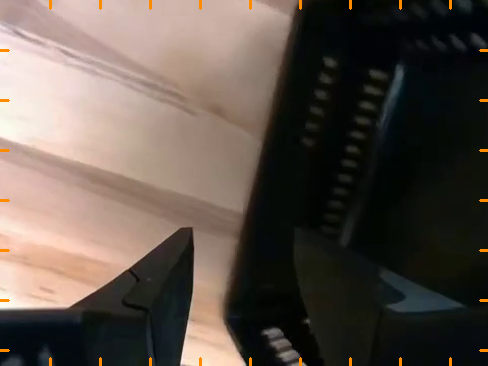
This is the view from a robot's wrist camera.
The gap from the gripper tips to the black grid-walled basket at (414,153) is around ninety-six millimetres.
